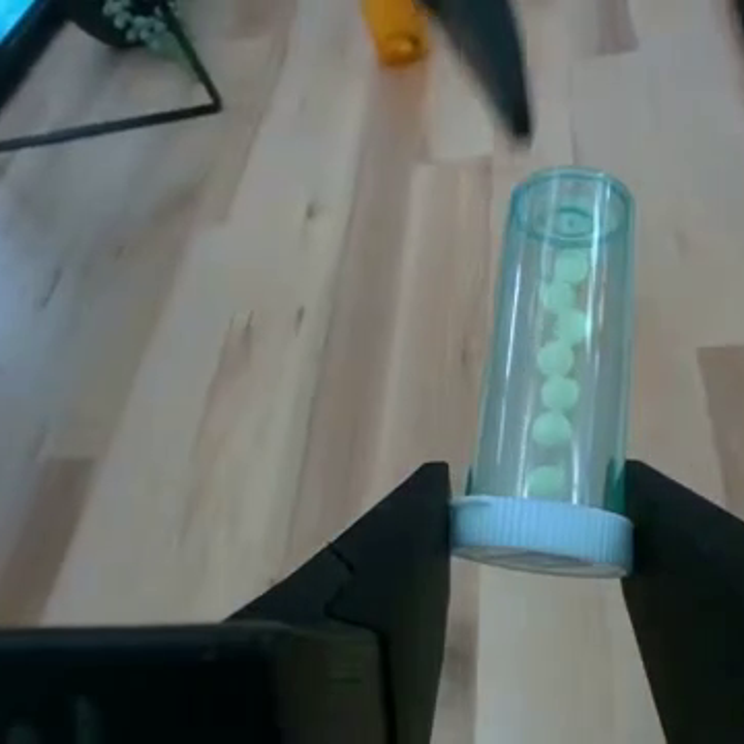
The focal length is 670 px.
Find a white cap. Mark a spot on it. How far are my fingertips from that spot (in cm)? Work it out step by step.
Where the fingertips would meet: at (529, 495), depth ≈ 11.0 cm
White cap: at (536, 536), depth ≈ 8.6 cm
Forward = object depth − fingertip depth = 8.6 − 11.0 = -2.4 cm
Right of the fingertips ≈ -0.1 cm
Down from the fingertips ≈ 0.1 cm
Distance = √(forward² + right² + down²) = √((-2.4)² + (-0.1)² + 0.1²) = 2.4 cm
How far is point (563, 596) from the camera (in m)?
0.227
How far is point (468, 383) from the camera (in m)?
0.286
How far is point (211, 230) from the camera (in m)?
0.383
